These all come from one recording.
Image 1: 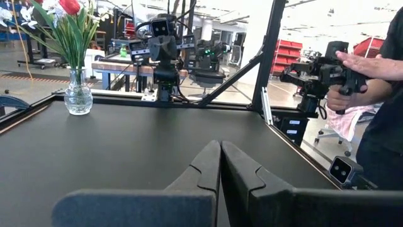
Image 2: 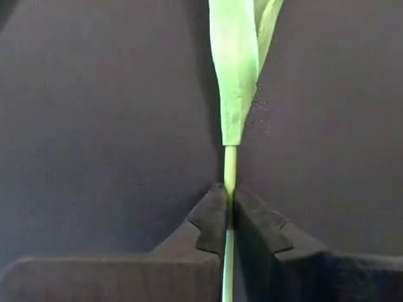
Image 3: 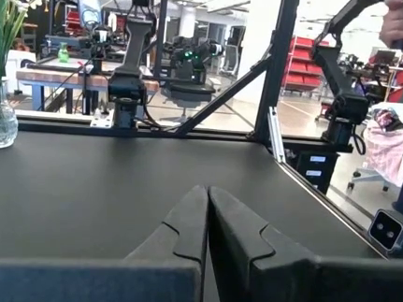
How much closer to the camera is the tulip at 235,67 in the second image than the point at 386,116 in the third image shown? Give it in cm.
255cm
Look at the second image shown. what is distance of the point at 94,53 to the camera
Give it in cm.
about 9cm
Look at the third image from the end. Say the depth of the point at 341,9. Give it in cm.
about 415cm
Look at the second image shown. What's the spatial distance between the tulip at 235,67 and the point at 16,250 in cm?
about 9cm
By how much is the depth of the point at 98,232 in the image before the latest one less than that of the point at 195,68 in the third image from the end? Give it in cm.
218cm
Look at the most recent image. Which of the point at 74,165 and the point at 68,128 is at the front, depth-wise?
the point at 74,165
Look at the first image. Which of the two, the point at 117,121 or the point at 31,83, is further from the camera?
the point at 31,83
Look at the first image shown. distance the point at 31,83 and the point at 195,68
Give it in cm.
about 311cm
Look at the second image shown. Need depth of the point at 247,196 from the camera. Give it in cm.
about 9cm
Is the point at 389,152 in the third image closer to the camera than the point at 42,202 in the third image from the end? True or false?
false
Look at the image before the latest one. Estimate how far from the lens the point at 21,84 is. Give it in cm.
about 9cm
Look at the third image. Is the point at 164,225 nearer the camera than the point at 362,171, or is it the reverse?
the point at 164,225
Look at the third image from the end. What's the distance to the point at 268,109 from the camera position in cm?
about 74cm
